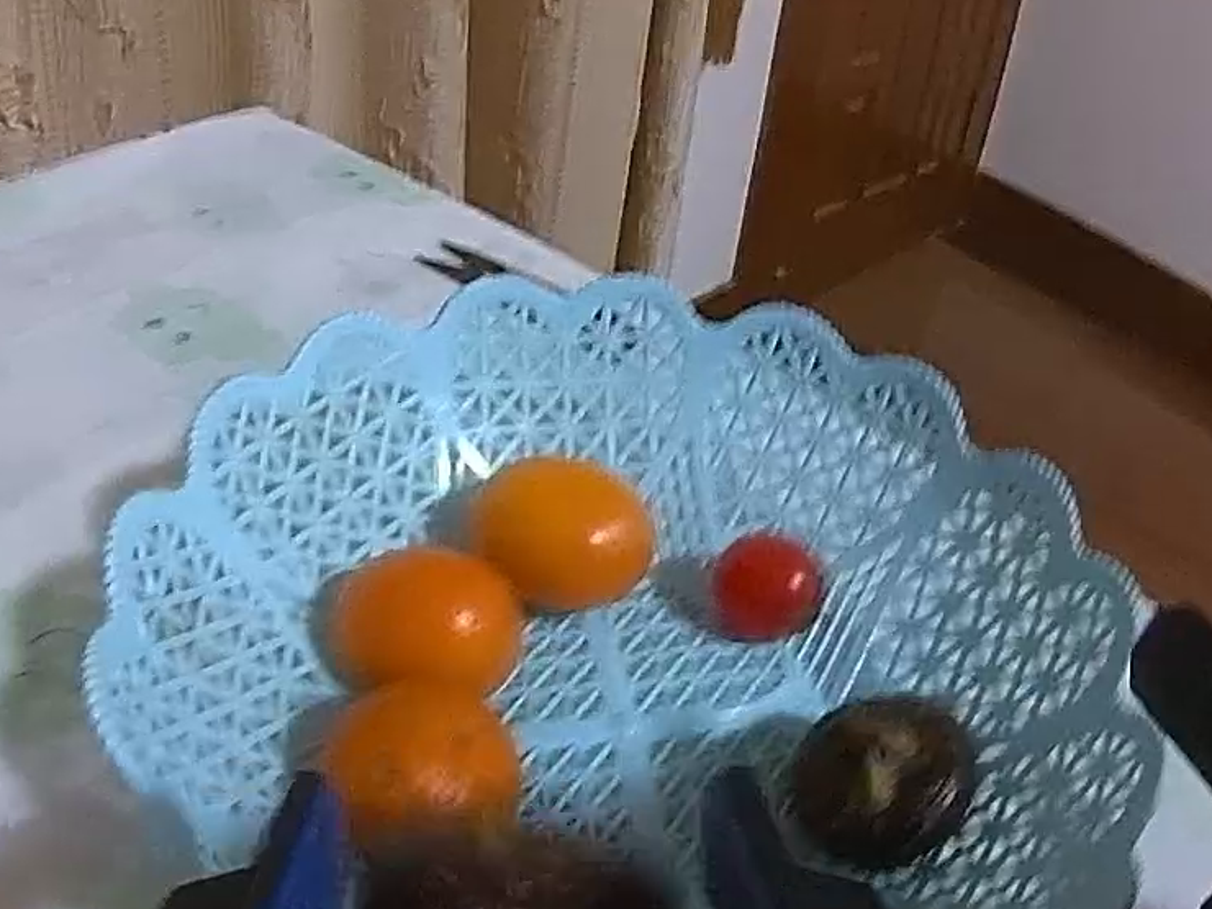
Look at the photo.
1. Check whether the tomato near (764, 583) measures more than 1 cm from side to side.
Options: No | Yes
Yes
2. Give me the range from the camera to the tomato near (764, 583).
Options: 14.2 cm | 23.4 cm | 8.7 cm
23.4 cm
3. please estimate depth for the blue basket
Options: 22.9 cm | 93.5 cm | 11.4 cm | 46.3 cm
22.9 cm
